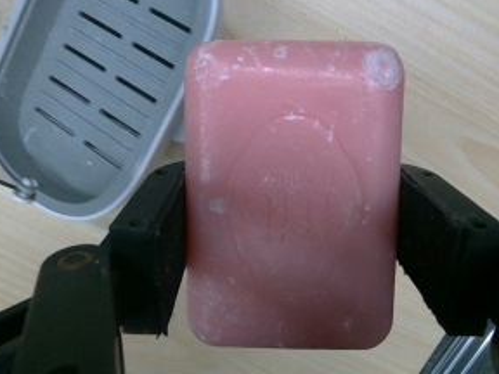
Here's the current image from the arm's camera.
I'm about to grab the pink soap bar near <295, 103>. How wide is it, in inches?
1.8 inches
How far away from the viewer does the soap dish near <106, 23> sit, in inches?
6.7 inches
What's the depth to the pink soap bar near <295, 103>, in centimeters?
7.8 centimeters
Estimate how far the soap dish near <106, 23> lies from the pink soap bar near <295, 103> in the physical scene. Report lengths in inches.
5.1 inches
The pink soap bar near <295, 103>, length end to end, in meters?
0.068 meters
